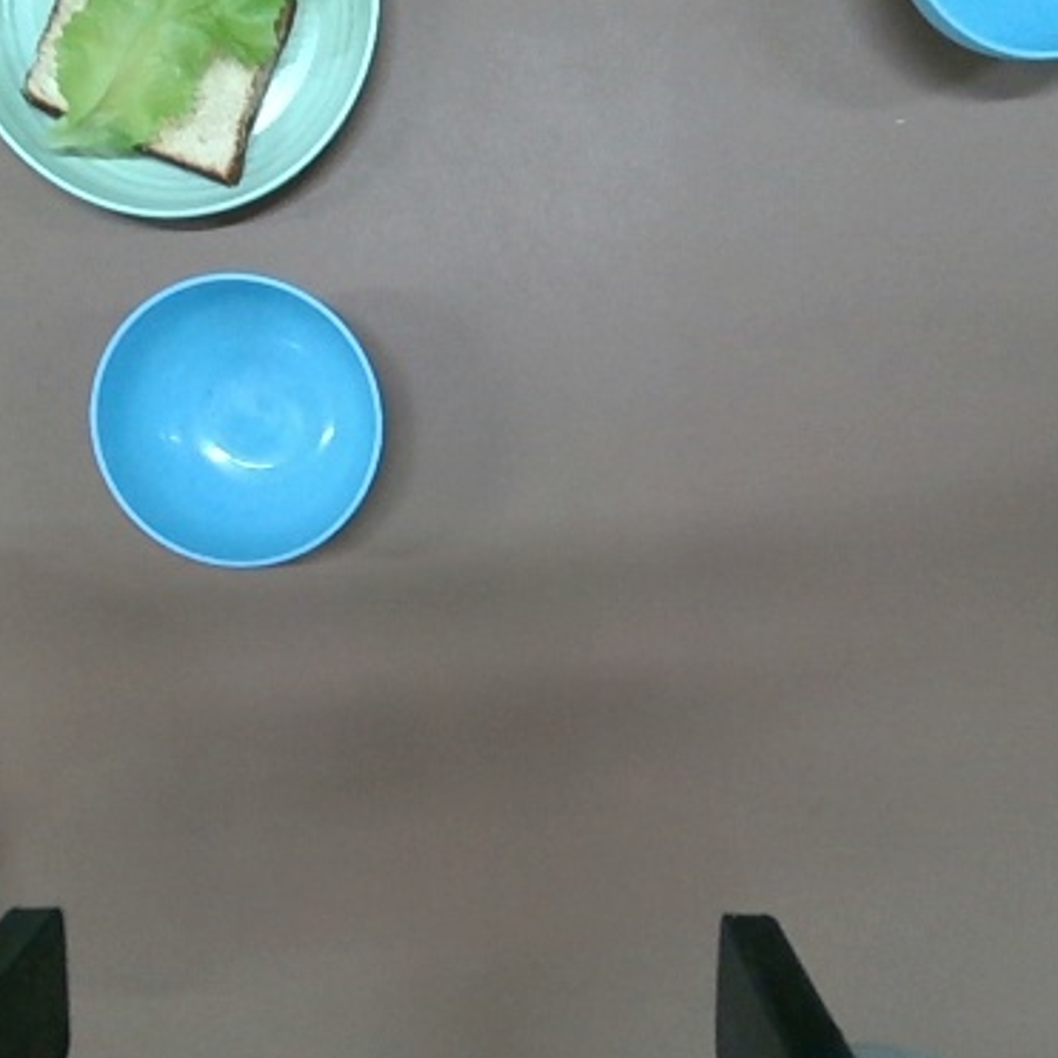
Q: width of the blue bowl seen at 235,392 less than 7.3 centimetres?
A: no
Q: To be horizontally centred in the wrist-camera photo, does the blue bowl seen at 235,392 need to move right or left?
A: right
